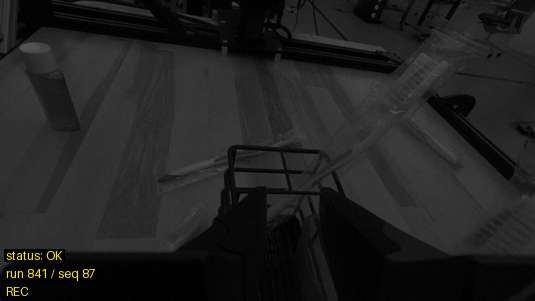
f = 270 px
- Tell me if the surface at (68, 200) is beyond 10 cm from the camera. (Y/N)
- Y
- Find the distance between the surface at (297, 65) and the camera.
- The camera is 56.0 cm from the surface at (297, 65).
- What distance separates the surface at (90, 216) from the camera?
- About 23.3 cm from the camera.
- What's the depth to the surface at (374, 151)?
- Around 39.3 cm.
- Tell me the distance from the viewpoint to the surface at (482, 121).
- I'd say 274.2 cm.
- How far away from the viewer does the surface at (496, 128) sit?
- It's 266.9 cm away.
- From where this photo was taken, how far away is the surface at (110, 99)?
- Approximately 35.4 cm.
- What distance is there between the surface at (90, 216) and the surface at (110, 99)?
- roughly 18.2 cm
